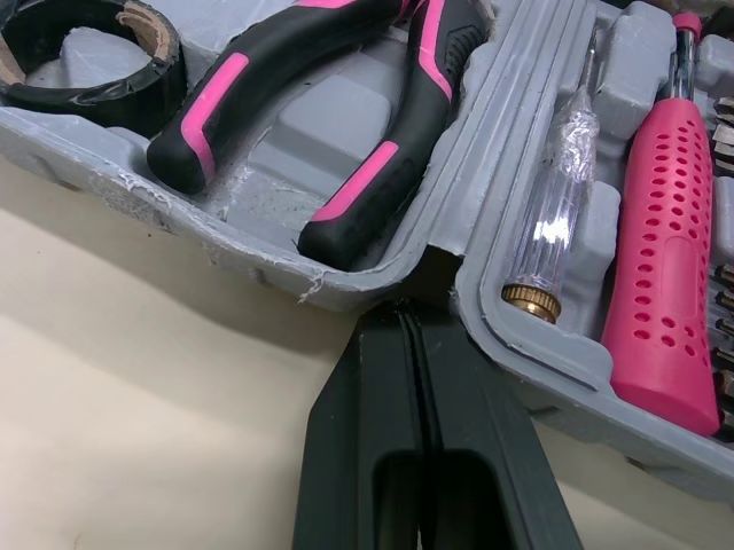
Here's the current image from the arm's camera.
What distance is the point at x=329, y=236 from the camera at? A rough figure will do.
88 millimeters
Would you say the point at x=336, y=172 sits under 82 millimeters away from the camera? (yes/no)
no
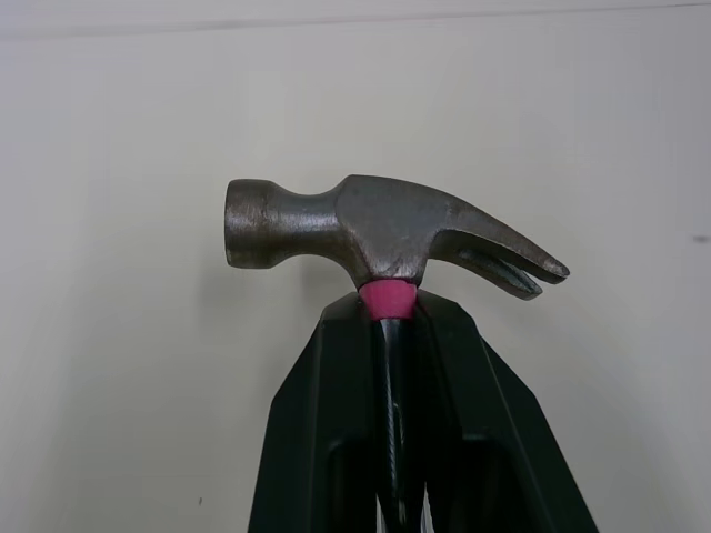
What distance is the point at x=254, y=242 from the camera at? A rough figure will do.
93 millimeters
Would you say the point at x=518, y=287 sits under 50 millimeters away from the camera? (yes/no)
no
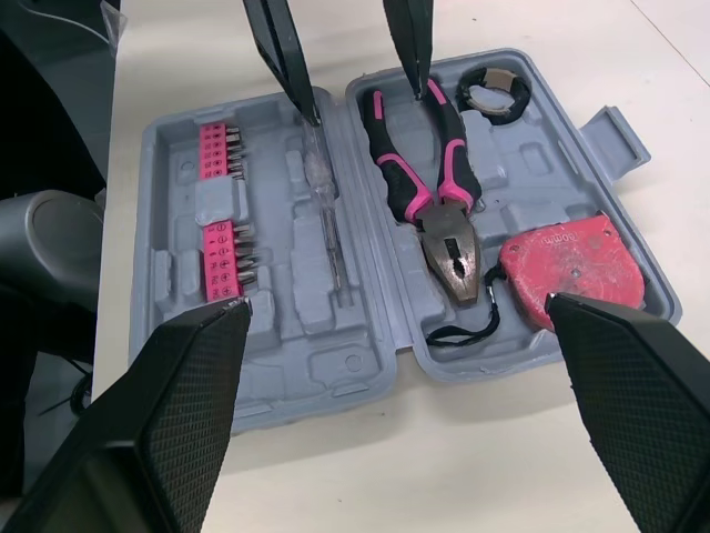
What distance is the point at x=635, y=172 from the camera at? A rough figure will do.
260 millimeters
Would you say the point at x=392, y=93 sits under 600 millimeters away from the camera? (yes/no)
yes
